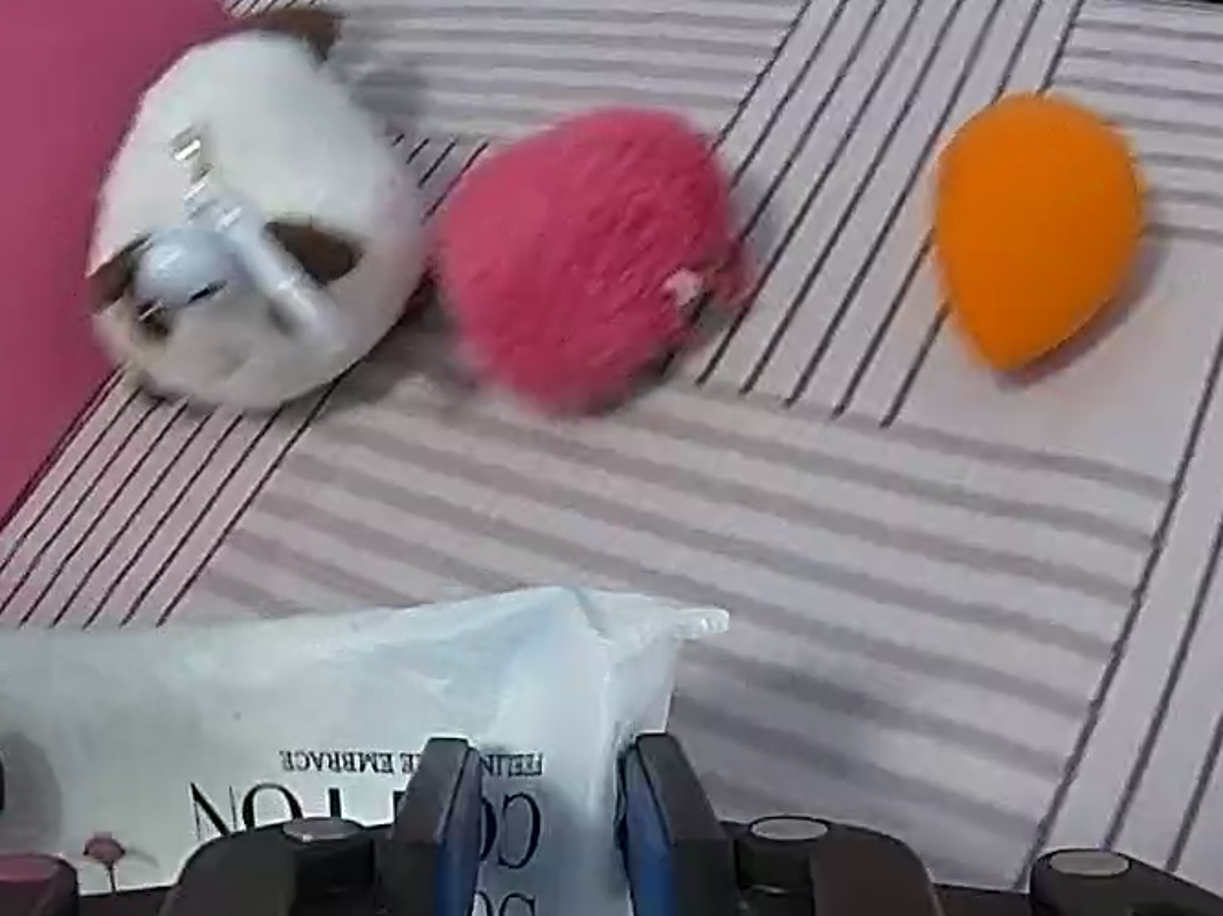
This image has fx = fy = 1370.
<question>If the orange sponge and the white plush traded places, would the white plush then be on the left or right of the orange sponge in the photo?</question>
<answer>right</answer>
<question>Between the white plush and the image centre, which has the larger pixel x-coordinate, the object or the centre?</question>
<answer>the centre</answer>
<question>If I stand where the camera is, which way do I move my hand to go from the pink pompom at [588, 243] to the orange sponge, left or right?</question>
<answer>right</answer>
